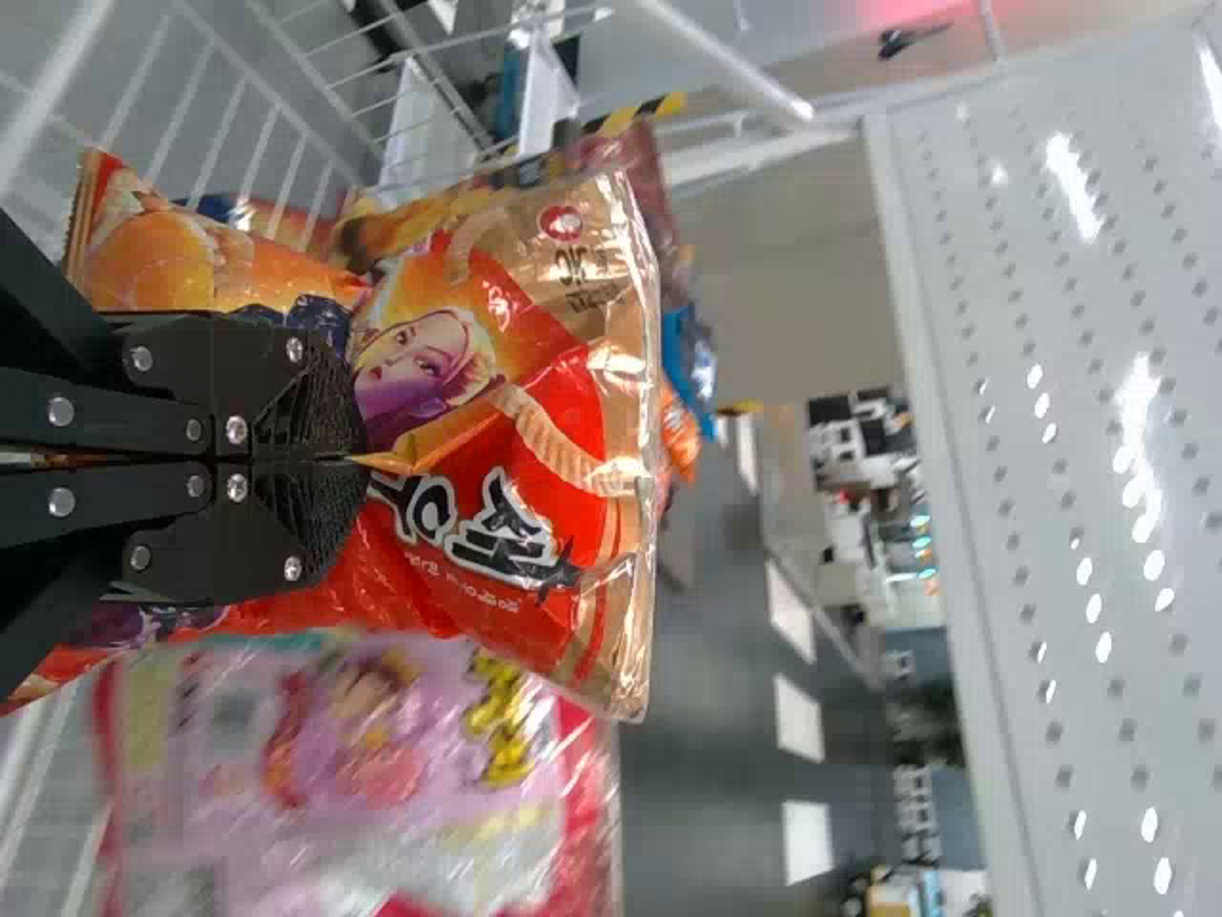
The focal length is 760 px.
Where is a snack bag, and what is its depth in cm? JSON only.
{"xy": [291, 774], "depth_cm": 29.0}
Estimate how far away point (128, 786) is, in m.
0.283
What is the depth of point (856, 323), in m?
2.092
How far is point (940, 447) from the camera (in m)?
0.360
